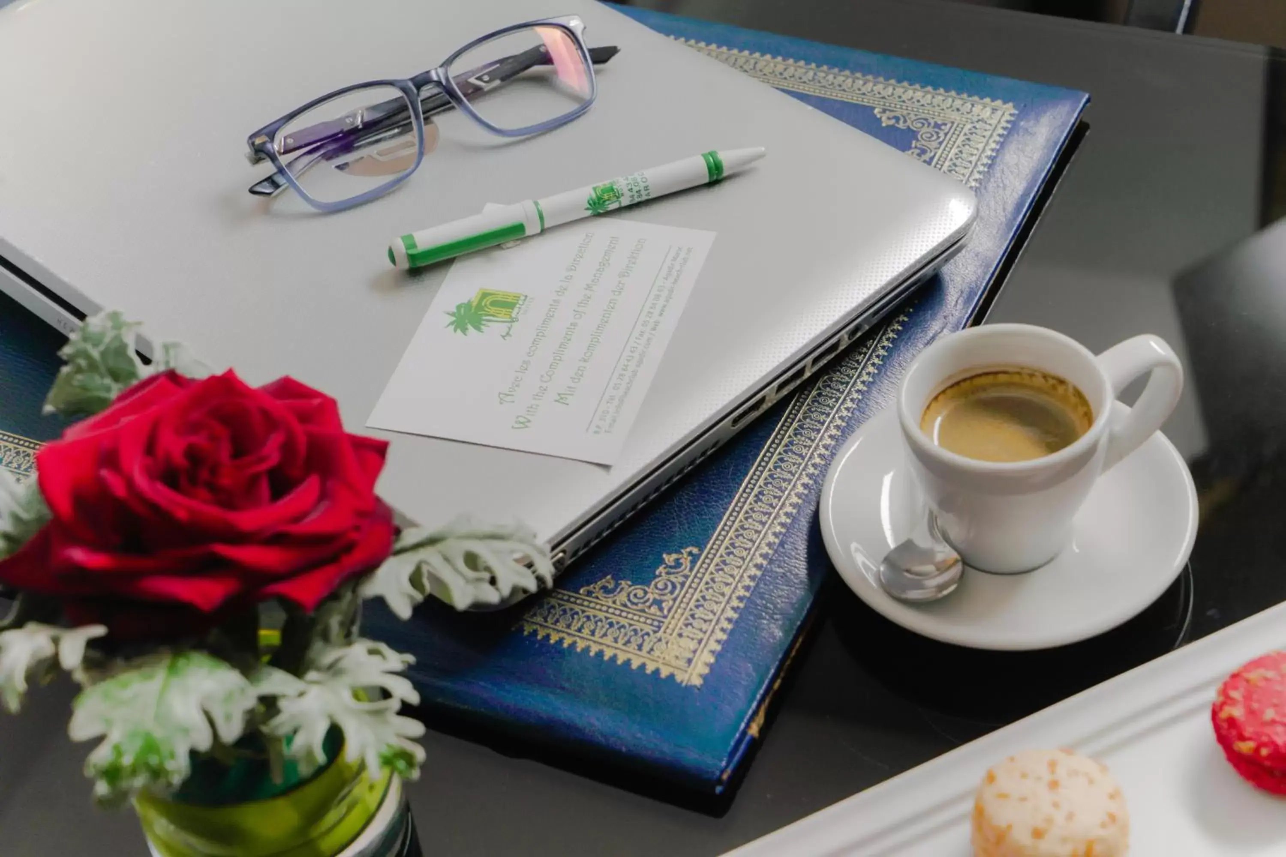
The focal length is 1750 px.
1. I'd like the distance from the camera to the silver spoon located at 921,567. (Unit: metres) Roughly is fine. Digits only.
0.55
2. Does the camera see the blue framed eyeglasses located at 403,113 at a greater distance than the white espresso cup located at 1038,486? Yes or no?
yes
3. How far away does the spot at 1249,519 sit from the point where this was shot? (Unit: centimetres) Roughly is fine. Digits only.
58
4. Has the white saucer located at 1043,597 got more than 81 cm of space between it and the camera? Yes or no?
no
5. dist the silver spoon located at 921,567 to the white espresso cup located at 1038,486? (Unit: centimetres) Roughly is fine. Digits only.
5
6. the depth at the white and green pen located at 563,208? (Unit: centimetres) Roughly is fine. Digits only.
63
